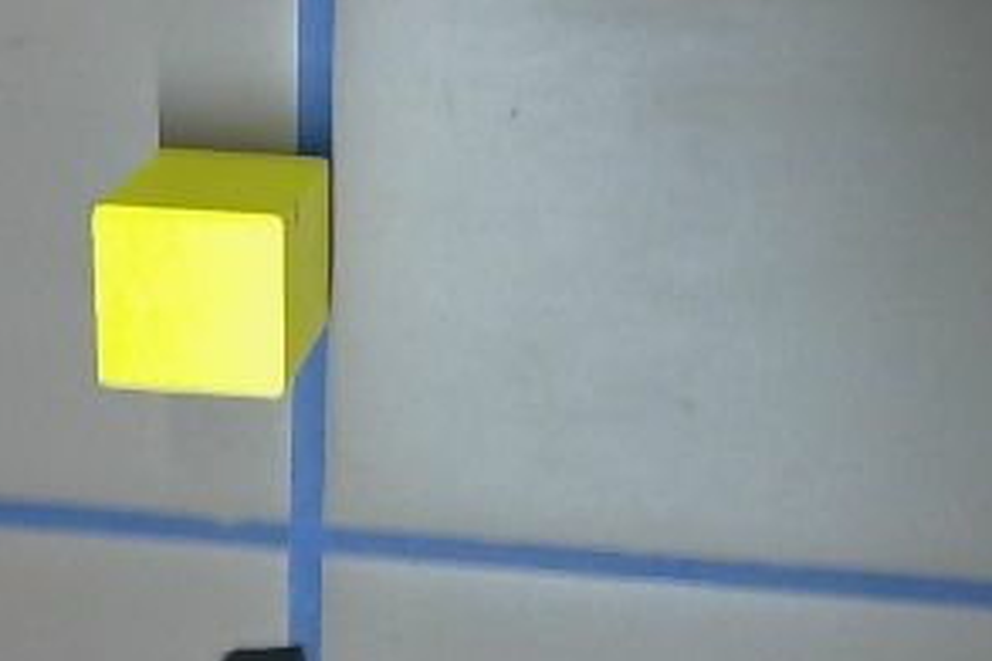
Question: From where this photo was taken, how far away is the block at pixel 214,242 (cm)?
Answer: Depth: 40.4 centimeters.

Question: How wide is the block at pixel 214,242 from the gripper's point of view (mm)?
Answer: About 63 millimeters.

